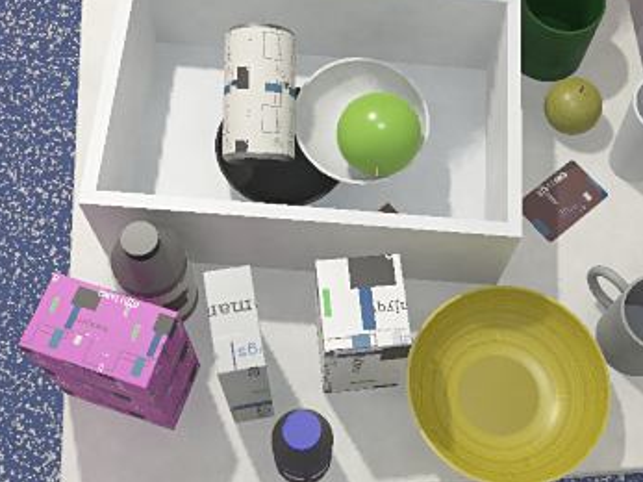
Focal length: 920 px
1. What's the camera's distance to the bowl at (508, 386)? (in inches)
It's 33.6 inches away.
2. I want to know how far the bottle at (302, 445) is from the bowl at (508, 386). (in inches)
Close to 9.2 inches.
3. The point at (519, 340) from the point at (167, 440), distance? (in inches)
Roughly 13.3 inches in a straight line.
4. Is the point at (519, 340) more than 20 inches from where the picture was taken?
Yes
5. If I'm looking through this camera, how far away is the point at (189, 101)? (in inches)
Looks like 38.3 inches.
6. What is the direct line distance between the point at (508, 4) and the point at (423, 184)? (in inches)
Roughly 7.7 inches.
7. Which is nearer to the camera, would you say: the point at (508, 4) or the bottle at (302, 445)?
The bottle at (302, 445), I think.
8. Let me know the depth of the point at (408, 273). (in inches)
The depth is 34.9 inches.
